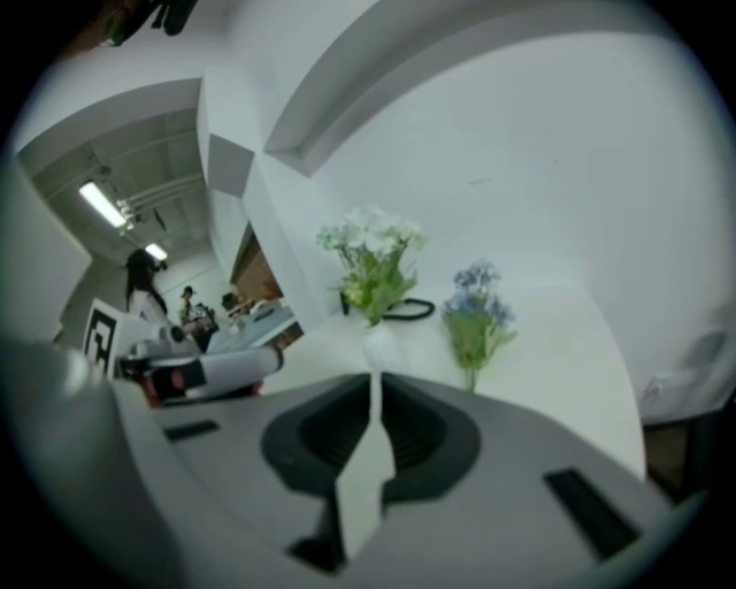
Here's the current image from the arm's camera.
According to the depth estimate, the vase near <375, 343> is 24 centimeters from the camera.
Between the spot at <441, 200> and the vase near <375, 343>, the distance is 38 centimeters.
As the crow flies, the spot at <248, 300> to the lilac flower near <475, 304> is 432 centimeters.
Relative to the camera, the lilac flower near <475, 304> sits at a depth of 25 centimeters.
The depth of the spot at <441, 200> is 40 centimeters.
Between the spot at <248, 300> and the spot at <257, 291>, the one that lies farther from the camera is the spot at <248, 300>.
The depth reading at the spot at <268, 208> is 60 centimeters.
